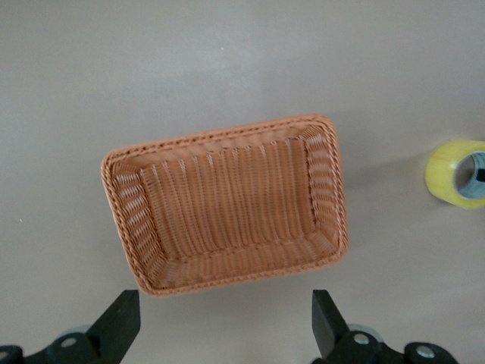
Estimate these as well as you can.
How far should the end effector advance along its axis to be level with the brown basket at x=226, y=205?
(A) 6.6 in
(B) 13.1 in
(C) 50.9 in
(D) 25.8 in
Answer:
B
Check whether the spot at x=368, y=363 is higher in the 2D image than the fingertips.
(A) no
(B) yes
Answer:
A
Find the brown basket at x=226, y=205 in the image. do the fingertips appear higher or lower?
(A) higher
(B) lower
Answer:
B
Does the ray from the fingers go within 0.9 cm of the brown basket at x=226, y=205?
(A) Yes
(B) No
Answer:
B
